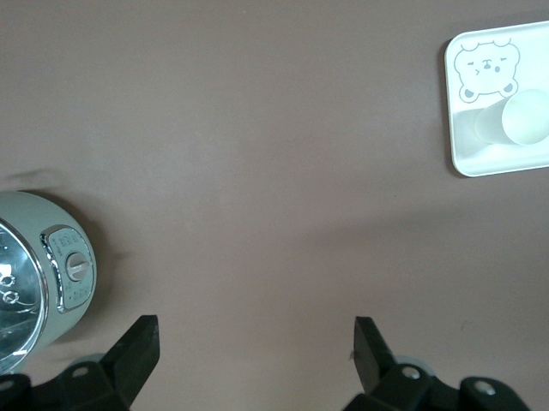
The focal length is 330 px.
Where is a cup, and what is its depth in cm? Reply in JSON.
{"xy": [517, 120], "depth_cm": 45.4}
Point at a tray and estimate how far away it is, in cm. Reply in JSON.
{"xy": [494, 63], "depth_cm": 51.7}
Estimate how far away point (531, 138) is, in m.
0.456
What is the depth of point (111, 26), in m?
0.508
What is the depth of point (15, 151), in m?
0.529
